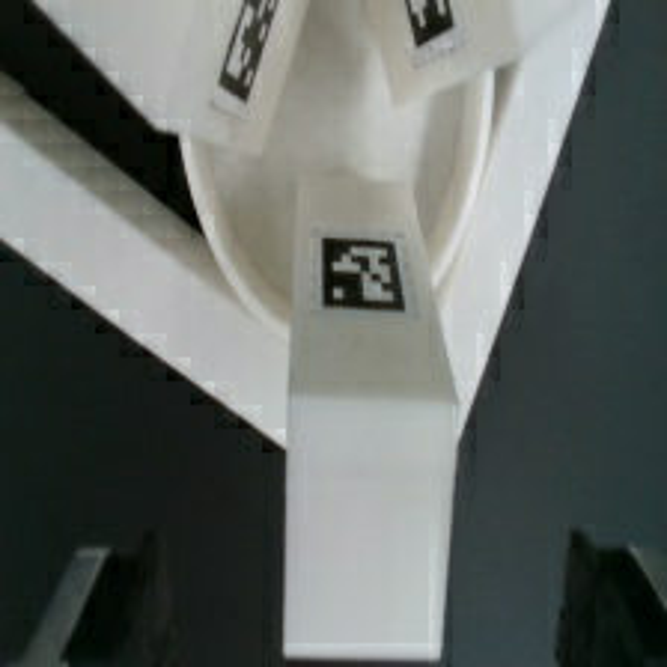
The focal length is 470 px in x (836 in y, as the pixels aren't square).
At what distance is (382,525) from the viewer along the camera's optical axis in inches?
3.93

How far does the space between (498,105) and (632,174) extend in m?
0.07

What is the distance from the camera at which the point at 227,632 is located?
21.3cm

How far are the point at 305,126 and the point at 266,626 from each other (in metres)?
0.13

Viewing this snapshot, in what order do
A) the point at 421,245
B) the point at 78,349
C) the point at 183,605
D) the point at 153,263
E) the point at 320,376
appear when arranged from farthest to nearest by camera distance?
the point at 183,605 > the point at 78,349 > the point at 153,263 > the point at 421,245 > the point at 320,376

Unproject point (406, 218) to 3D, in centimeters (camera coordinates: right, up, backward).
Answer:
(2.0, 1.8, -13.8)

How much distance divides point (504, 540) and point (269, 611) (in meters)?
0.11

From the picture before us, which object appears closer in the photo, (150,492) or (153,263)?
(153,263)

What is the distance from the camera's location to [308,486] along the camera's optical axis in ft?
0.33

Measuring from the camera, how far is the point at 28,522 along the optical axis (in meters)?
0.20

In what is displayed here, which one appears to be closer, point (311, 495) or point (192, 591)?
point (311, 495)

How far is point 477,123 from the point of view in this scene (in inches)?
6.07

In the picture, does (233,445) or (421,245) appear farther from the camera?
(233,445)

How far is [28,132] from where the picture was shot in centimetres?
15.1

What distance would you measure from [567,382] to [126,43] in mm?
185

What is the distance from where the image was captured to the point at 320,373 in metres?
0.10

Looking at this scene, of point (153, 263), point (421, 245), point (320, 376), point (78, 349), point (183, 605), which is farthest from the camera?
point (183, 605)

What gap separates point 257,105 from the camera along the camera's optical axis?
13.3 cm

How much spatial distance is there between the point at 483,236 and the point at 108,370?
14.7 cm

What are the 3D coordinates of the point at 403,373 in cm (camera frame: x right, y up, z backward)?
(1.4, -0.5, -10.0)

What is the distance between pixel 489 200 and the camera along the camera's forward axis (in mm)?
157

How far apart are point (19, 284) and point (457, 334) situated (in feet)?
0.55

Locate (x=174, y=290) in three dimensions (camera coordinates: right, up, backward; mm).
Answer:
(-54, 7, -155)
